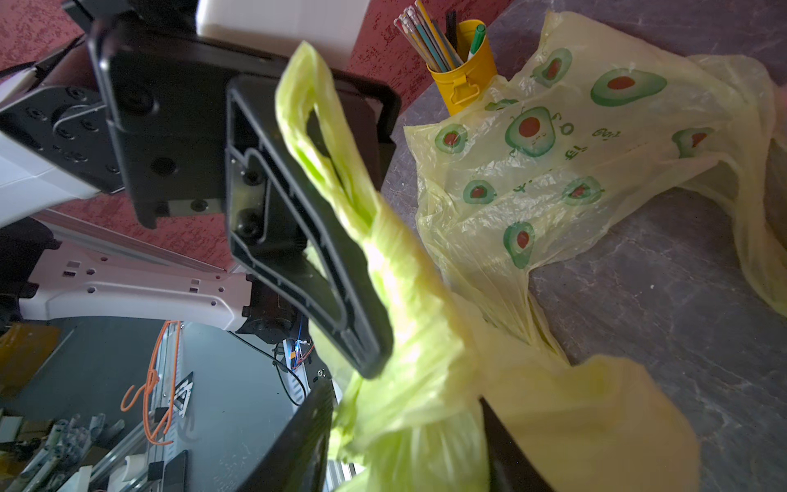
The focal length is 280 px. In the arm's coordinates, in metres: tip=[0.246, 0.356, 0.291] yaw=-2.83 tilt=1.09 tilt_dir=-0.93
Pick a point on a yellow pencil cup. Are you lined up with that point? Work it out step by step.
Yellow pencil cup: pixel (463, 83)
Going straight down, the gripper lands at: (390, 398)
Offset right in the picture ~ 0.020 m
Offset up in the picture ~ 0.383 m
Picture right, in the arm's axes = (cos(yaw), sin(yaw)) = (cos(-2.83), sin(-2.83)) = (-0.952, -0.307)
Picture up, in the arm's axes = (-sin(yaw), cos(yaw)) = (0.307, -0.952)
Move = offset right * picture right + offset up * picture up = 0.020 * (-0.952, -0.307) + 0.383 * (0.307, -0.952) = (0.099, -0.371) m
New position = tip + move = (0.246, 0.356) + (0.099, -0.371) = (0.345, -0.015) m
Distance to move = sqrt(0.099**2 + (-0.371)**2) = 0.384 m
Lined up (within 0.02 m)? 0.384 >= 0.02, so no
